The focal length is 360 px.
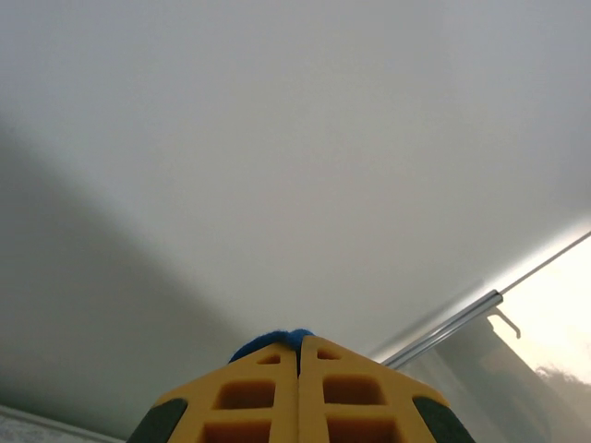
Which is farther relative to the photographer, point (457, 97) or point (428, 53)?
point (457, 97)

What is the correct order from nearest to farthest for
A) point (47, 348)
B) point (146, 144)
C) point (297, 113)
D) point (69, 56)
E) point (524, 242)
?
point (69, 56)
point (146, 144)
point (297, 113)
point (47, 348)
point (524, 242)

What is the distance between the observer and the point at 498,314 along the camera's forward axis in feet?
3.227

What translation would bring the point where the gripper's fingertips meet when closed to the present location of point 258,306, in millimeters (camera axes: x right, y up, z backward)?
(-70, -139, -649)

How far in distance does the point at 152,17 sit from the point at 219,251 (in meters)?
0.361

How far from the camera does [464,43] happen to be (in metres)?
0.581

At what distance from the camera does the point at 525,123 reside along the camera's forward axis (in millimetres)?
725

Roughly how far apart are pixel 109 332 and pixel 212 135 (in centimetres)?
40.5

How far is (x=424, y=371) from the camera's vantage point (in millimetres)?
990

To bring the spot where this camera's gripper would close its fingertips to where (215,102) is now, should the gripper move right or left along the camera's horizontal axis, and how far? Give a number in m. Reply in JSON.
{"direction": "left", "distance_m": 0.106}

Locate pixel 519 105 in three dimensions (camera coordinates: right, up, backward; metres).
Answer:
(0.440, 0.224, -0.694)

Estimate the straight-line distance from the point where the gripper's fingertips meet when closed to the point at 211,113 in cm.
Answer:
46.2

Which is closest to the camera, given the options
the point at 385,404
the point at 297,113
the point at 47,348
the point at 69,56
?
the point at 385,404

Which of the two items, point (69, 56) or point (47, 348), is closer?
point (69, 56)

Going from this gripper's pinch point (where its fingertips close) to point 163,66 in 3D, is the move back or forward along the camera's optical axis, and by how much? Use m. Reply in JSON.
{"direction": "forward", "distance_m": 0.358}

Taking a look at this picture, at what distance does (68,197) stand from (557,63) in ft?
2.816

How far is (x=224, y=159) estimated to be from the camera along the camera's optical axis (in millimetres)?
545

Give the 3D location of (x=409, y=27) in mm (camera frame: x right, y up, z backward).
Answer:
(175, 289, -535)

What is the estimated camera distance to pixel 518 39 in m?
0.612

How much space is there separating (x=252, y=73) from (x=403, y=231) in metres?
0.459

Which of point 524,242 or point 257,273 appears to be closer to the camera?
point 257,273

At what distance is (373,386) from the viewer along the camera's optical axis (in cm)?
7.0

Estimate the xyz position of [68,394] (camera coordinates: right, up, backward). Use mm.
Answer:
(-428, -332, -691)

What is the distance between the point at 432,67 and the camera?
1.919 ft

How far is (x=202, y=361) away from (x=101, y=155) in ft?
1.608

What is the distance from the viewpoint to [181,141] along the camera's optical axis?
1.665 ft

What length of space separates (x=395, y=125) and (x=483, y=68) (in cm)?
18.2
